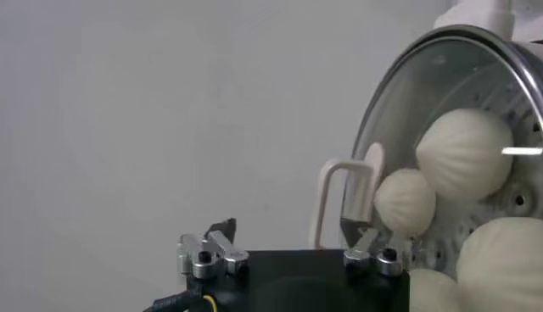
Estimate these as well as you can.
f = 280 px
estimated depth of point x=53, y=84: 58 cm
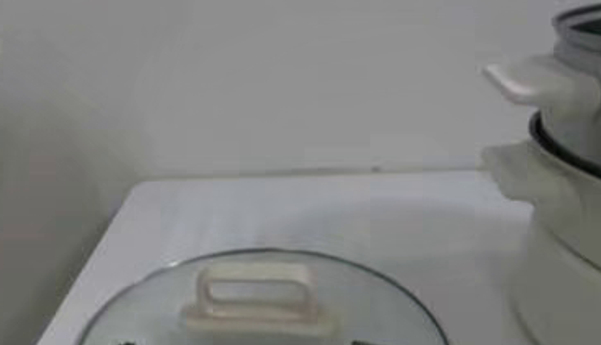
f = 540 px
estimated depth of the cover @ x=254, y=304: 39 cm
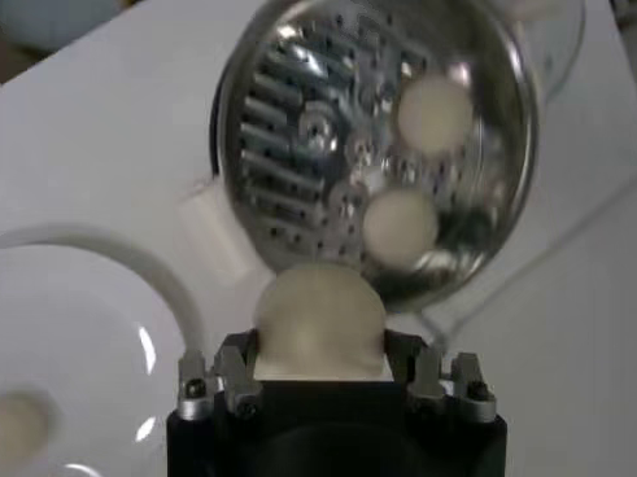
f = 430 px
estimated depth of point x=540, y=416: 48 cm
